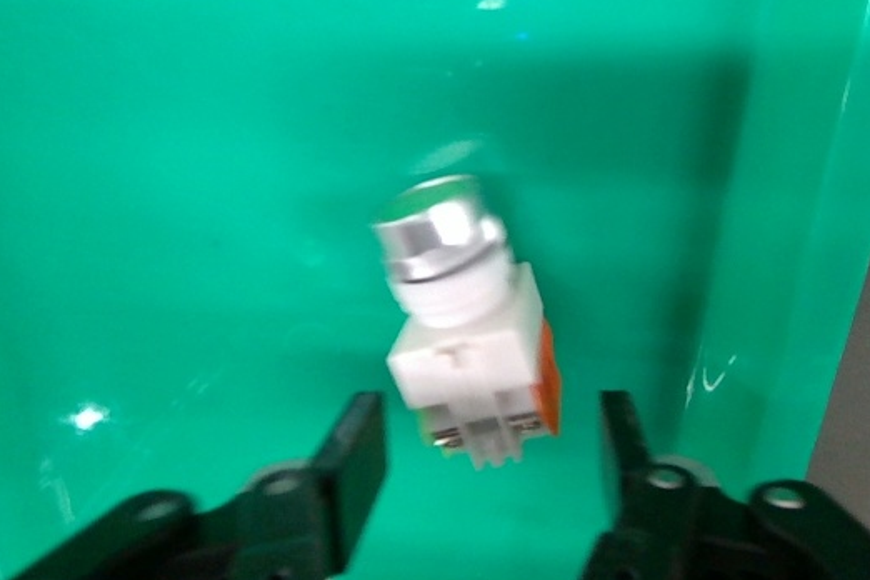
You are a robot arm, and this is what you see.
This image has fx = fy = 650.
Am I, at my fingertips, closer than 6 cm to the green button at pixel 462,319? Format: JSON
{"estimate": true}
